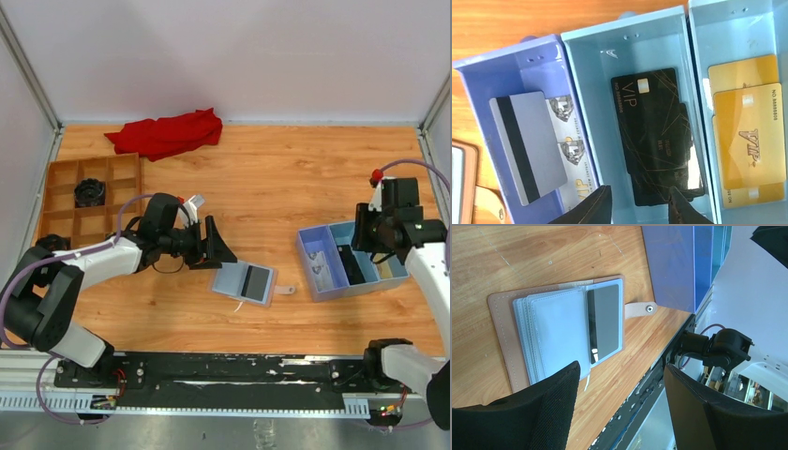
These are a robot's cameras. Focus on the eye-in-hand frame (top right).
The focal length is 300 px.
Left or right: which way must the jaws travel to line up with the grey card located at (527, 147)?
Left for the grey card located at (527, 147).
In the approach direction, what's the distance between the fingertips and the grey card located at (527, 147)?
Approximately 0.077 m.
